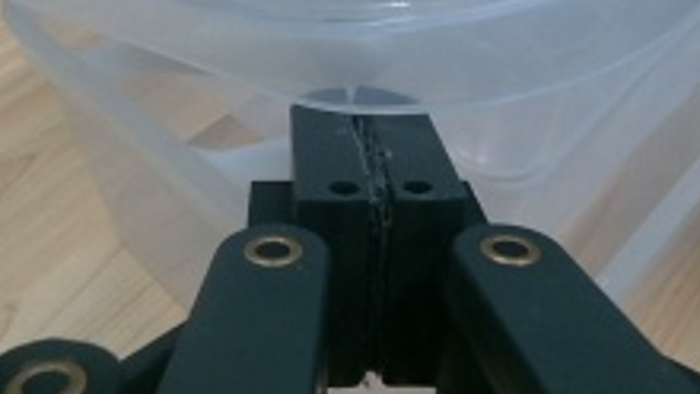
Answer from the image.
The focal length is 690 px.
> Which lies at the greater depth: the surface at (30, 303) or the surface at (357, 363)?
the surface at (30, 303)
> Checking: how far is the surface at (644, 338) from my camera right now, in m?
0.065 metres
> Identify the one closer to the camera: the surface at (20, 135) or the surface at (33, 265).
the surface at (33, 265)
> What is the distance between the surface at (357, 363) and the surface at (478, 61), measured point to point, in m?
0.054 metres
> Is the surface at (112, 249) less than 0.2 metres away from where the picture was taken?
no
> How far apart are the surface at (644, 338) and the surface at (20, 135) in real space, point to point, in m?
0.293 metres
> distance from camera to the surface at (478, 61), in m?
0.114 metres
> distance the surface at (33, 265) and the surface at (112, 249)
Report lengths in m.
0.030 metres
